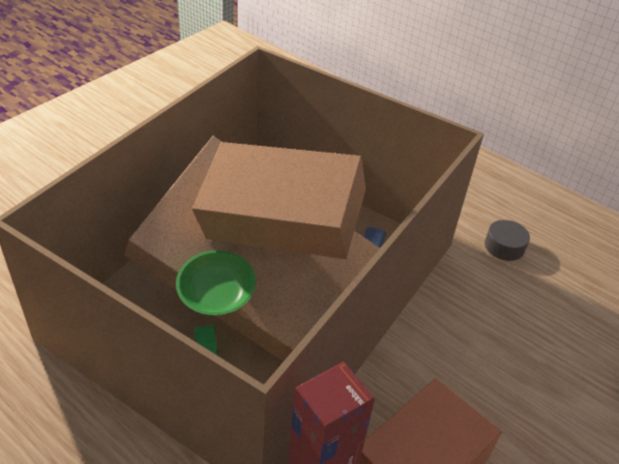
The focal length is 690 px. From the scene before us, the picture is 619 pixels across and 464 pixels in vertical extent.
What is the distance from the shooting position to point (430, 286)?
81.2 cm

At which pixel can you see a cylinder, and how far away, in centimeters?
[507,240], 84.3 centimeters

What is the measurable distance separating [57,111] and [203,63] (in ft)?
0.839

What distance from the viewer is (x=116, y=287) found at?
773 millimetres

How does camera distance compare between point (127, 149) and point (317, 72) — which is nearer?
point (127, 149)

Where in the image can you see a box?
(281, 199)

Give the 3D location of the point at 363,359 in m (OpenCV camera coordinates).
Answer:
(0.055, 0.132, 0.718)

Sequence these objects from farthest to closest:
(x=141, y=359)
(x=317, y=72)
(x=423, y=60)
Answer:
(x=423, y=60) > (x=317, y=72) > (x=141, y=359)

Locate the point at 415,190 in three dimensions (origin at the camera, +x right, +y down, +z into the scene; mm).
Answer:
(127, -50, 838)

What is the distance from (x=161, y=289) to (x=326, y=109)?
0.963ft

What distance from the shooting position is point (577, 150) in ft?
3.207

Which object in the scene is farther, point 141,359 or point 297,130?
point 297,130

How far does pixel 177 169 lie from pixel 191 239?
0.499 ft

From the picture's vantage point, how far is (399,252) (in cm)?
65.5

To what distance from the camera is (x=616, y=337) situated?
2.547 ft

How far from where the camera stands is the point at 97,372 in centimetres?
66.6

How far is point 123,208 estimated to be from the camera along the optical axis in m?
0.750

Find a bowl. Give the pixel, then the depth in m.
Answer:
(216, 282), 0.666 m

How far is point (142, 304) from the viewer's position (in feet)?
2.487

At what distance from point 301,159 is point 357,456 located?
28.1 centimetres
